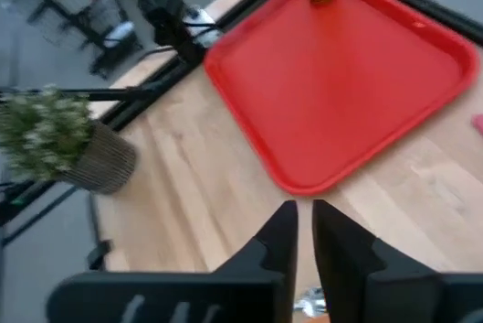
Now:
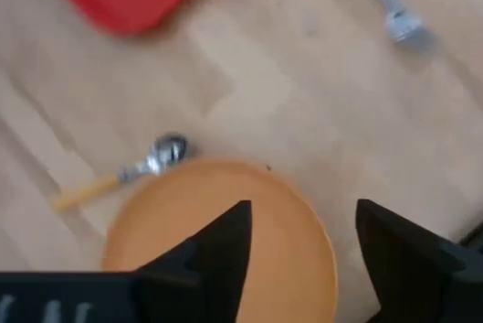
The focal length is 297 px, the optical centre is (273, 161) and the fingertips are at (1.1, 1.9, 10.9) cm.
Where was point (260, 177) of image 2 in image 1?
out of view
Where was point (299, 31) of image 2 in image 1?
[449, 208]
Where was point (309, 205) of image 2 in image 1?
out of view
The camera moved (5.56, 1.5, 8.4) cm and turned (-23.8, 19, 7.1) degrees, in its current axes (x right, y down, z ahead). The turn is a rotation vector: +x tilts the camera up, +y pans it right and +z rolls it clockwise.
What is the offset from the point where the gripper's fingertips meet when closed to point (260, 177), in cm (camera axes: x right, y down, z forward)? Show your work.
Match in image 1: out of view, so can't triangulate
Estimated depth ≈ 31.6 cm
Right of the camera = (x - centre x) · depth / focal length = (260 - 273) · 31.6 / 297 = -1.4 cm
Down from the camera = (y - centre y) · depth / focal length = (177 - 161) · 31.6 / 297 = 1.7 cm
From the fingertips = (right, down, depth) - fingertips = (-1.4, 1.7, 31.6) - (1.1, 1.9, 10.9) = (-2.5, -0.2, 20.7) cm
If I closed now, would that point be between the fingertips? no
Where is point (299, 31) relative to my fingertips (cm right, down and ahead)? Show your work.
Match in image 1: (449, 208)
Lens distortion: small
Corrected for the turn = (449, 208) rotated by (23.8, -19, -7.1) degrees = (333, 69)
Disparity in y = 69 - 31 = 38 px
Pixels from centre = 69 - 161 = -92 px
Depth = (focal length · move down - pixels from centre · move ahead) / disparity = (297 · 1.5 - (-92) · 8.4) / 38 = (445.5 - (-772.8)) / 38 = 1218.3 / 38 = 32.1 cm
Right of the camera = (x - centre x) · depth / focal length = (299 - 273) · 32.1 / 297 = 2.8 cm
Down from the camera = (y - centre y) · depth / focal length = (31 - 161) · 32.1 / 297 = -14.1 cm
From the fingertips = (right, down, depth) - fingertips = (2.8, -14.1, 32.1) - (1.1, 1.9, 10.9) = (1.7, -16.0, 21.2) cm
If I closed now, would that point be between the fingertips? no
